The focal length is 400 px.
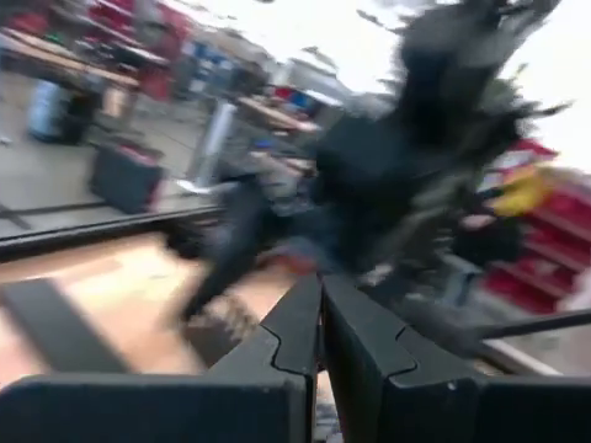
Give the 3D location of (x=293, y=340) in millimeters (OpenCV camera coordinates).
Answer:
(0, 20, 68)

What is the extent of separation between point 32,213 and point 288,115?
10.665 feet

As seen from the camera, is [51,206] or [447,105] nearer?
[447,105]

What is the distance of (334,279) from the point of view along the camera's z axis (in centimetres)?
10.2

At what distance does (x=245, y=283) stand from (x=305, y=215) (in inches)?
14.39

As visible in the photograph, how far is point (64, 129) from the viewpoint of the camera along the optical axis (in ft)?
11.44

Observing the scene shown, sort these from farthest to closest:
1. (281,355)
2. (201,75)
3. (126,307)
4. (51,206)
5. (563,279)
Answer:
(201,75)
(563,279)
(51,206)
(126,307)
(281,355)

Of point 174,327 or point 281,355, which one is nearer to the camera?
point 281,355

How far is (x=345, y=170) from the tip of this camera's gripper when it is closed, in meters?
0.10

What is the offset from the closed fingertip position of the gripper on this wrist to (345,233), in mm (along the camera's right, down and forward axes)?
(21, -14, 109)

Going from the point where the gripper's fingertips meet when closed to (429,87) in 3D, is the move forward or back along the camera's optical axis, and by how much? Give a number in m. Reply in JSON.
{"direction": "forward", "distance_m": 0.101}

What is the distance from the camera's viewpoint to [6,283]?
35.1cm

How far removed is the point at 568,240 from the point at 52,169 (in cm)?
415.0

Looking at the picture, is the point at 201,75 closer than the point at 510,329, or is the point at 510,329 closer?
the point at 510,329

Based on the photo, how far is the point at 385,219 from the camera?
22.1cm

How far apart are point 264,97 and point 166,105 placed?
3.857 ft

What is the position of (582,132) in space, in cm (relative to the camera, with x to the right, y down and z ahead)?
(246.1, -76.4, 349.1)

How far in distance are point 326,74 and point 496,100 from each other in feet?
15.92

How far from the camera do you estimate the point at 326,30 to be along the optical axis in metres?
4.67

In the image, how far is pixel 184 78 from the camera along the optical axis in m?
4.68

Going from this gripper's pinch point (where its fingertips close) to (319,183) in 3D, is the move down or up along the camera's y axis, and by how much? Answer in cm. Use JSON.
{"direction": "up", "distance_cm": 4.0}

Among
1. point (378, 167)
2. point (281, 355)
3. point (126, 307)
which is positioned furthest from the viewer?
point (126, 307)

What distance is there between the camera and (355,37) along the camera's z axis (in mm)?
4682

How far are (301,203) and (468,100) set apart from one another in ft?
0.34

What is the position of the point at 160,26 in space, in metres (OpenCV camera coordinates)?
(-1.484, -2.145, 4.322)

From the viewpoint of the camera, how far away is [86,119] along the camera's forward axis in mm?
3645

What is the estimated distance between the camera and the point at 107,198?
2.95 meters
